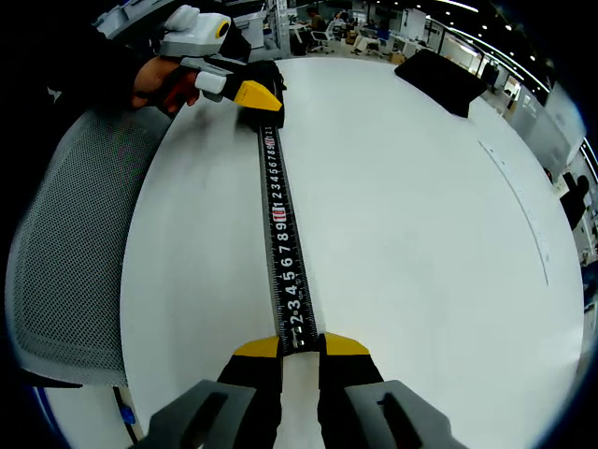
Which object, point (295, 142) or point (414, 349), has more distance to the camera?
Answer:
point (295, 142)
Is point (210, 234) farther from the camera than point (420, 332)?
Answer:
yes
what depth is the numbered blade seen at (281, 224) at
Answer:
153 mm
